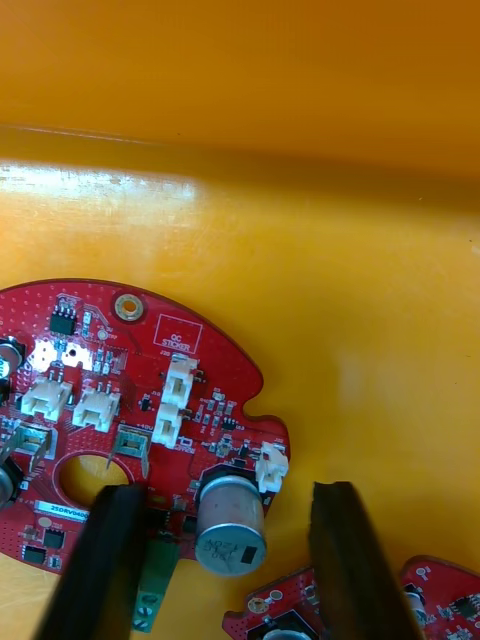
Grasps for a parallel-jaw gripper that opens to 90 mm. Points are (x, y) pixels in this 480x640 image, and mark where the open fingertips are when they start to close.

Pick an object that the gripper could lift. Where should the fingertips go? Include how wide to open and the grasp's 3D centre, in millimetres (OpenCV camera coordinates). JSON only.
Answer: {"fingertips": [[38, 468], [120, 318]], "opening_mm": 46, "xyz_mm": [-36, 21, 91]}

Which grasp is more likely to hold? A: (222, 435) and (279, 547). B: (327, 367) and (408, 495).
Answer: A

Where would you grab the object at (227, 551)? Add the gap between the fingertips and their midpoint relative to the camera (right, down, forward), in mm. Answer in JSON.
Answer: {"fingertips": [[215, 441], [274, 547]], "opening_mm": 38, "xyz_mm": [4, 48, 99]}

